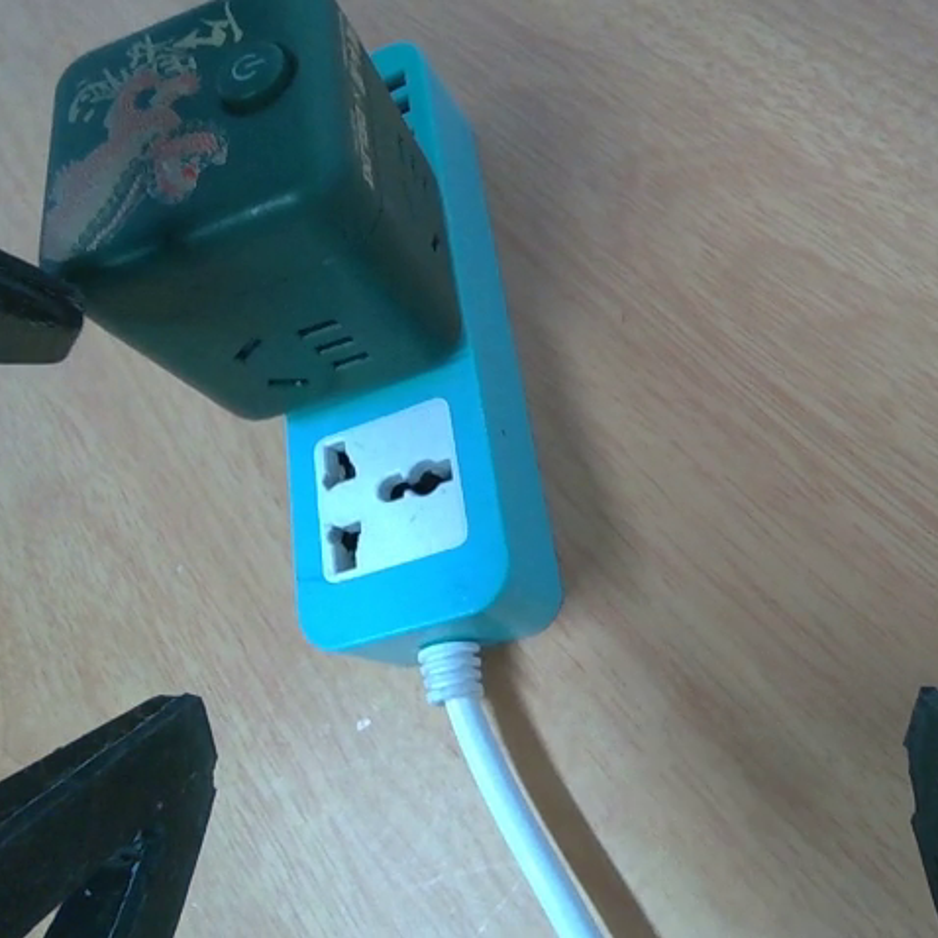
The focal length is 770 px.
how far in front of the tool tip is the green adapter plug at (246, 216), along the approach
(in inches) Still 2.0 in.
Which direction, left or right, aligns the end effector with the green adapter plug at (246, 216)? Left!
